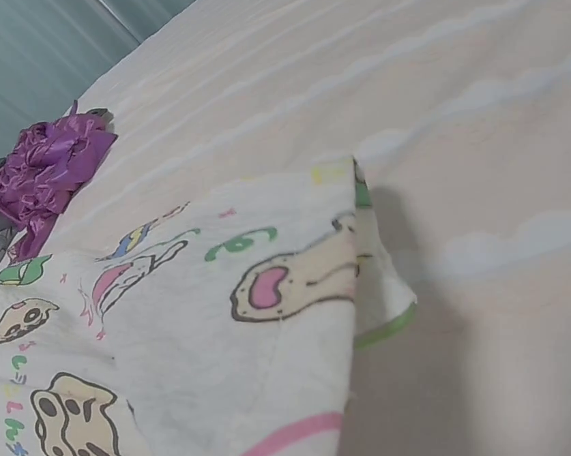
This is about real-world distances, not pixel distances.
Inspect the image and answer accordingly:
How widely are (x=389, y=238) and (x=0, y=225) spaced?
674 millimetres

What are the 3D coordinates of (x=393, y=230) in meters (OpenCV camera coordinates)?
(0.044, 0.001, 0.145)

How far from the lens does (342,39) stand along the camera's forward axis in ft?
0.879

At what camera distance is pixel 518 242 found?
0.115 metres

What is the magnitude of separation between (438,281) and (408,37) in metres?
0.177

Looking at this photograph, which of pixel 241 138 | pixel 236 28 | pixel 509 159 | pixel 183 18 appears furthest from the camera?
pixel 183 18

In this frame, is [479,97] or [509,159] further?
[479,97]

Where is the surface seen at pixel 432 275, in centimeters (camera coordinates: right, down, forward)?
(5.3, 1.6, 12.4)

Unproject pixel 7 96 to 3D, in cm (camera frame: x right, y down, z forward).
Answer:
(-143.6, -73.0, 143.9)

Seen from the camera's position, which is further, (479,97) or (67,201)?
(67,201)

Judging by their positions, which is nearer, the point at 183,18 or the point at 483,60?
the point at 483,60

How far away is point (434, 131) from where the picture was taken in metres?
0.165

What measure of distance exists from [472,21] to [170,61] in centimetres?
53.7

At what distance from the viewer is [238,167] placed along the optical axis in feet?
0.774

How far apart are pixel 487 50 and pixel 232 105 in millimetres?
202

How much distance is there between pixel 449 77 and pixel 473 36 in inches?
1.58

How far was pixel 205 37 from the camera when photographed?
550mm

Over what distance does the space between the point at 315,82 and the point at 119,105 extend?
20.09 inches

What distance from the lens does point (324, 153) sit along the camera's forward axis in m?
0.198

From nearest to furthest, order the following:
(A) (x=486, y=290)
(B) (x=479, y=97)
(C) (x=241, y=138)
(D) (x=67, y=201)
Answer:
(A) (x=486, y=290), (B) (x=479, y=97), (C) (x=241, y=138), (D) (x=67, y=201)

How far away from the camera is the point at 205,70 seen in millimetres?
420

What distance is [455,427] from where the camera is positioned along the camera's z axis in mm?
91

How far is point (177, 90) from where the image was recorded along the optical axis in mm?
432
